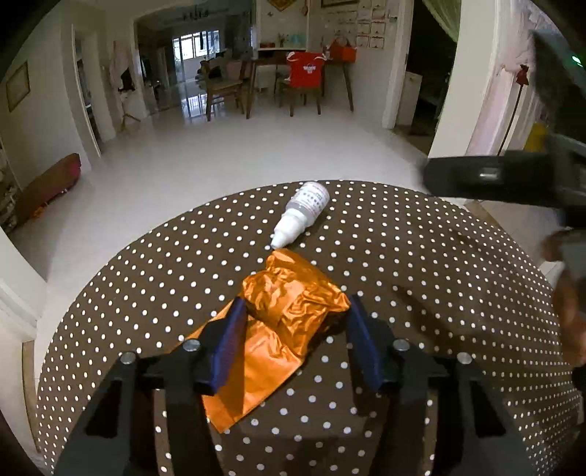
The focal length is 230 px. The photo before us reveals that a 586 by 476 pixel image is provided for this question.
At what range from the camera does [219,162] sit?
163.0cm

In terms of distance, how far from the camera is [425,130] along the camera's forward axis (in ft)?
7.81

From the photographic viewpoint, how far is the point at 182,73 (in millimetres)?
3148

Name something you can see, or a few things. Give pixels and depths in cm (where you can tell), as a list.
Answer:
- crumpled orange foil wrapper (281,322): 10.8 cm
- desk (274,62): 197.2 cm
- small white bottle (302,212): 16.8 cm
- brown polka-dot round table (421,293)

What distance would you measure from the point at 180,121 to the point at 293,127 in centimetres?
163.7

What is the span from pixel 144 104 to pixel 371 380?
4.48 m

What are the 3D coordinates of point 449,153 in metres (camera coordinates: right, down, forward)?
(1.168, -0.694, 1.302)

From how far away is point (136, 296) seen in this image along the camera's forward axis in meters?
0.14

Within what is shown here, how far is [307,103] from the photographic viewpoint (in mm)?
2794

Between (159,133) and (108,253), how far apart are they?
194.1 cm

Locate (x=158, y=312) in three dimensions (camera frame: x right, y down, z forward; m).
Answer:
(-0.093, 0.046, 0.129)

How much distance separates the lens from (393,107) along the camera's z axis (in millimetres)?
2114

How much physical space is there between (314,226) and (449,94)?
175.6cm

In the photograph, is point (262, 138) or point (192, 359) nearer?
point (192, 359)

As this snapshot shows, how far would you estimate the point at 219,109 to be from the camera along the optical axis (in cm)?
265.7

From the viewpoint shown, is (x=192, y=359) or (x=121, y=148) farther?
(x=121, y=148)

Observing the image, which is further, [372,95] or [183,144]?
[372,95]

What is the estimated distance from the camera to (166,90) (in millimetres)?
3160
